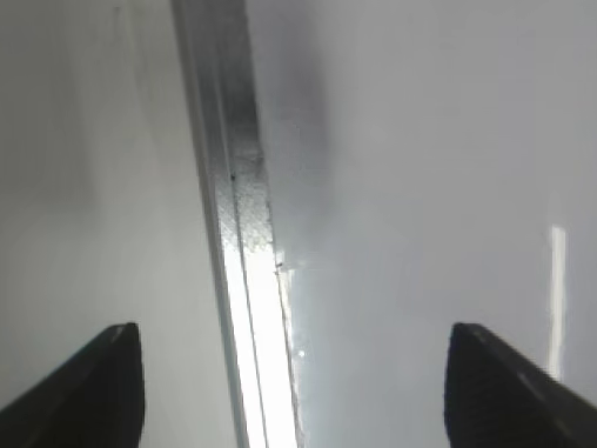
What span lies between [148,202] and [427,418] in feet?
0.430

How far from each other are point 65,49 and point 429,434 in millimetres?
185

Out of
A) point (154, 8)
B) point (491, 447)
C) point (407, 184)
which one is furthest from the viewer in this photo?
point (407, 184)

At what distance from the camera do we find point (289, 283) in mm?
196

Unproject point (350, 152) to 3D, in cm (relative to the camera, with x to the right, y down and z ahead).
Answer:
(1.7, -2.3, 18.9)

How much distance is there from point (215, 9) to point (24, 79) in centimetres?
5.9

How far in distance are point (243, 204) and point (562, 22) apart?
12.0 cm

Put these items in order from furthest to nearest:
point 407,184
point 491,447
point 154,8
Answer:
point 407,184, point 154,8, point 491,447

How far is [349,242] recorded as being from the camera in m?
0.197

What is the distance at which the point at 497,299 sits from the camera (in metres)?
0.216

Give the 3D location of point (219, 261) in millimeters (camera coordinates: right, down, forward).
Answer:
(-26, 12, 191)

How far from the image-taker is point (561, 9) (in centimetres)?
19.3

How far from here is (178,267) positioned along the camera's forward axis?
18.8 cm

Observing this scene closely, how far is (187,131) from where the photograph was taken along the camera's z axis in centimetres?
17.7

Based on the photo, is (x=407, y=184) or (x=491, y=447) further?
(x=407, y=184)

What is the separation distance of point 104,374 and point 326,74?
117 mm

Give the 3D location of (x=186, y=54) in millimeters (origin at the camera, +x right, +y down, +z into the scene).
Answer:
(-34, -51, 172)

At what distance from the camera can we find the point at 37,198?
0.173 meters

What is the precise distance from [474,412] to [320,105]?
10.6 cm

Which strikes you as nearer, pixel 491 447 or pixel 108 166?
pixel 491 447

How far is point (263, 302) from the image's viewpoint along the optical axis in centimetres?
19.6

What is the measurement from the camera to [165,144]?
17.7 cm

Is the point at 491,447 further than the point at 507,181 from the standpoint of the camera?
No
